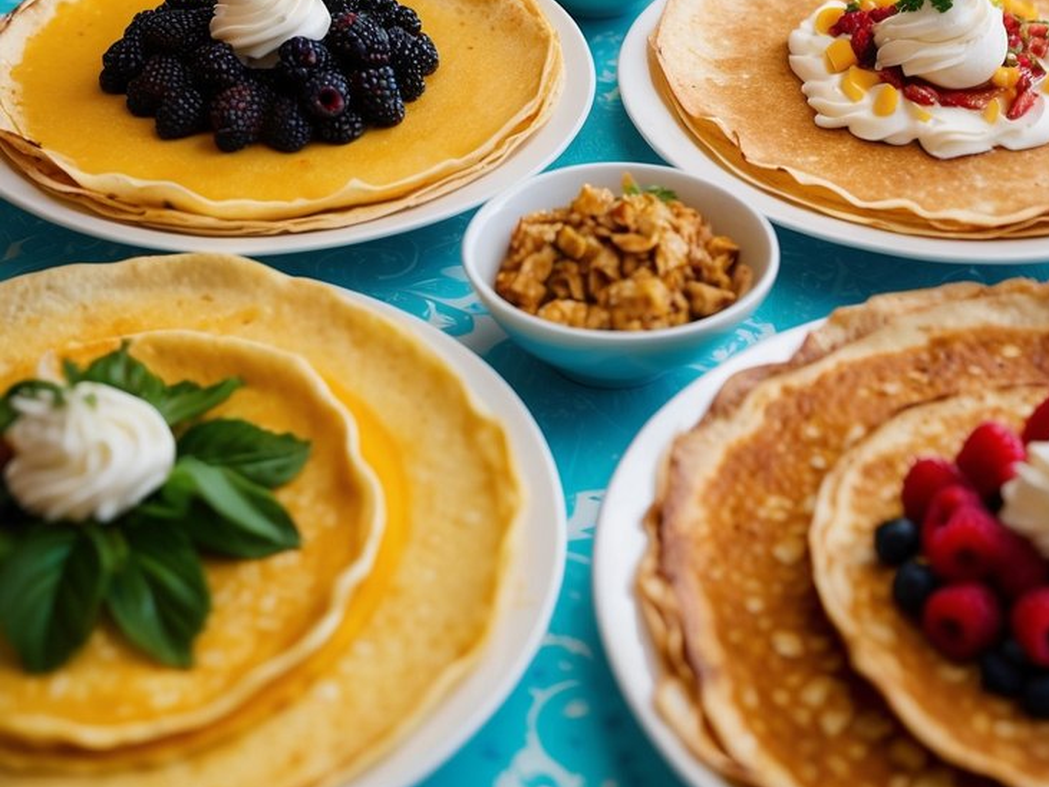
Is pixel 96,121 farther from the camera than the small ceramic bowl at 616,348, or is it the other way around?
It's pixel 96,121.
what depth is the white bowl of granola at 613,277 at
Around 98 centimeters.
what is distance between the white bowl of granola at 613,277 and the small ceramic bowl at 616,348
The distance is about 4 centimeters.
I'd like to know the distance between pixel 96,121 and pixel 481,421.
Just about 29 centimeters.
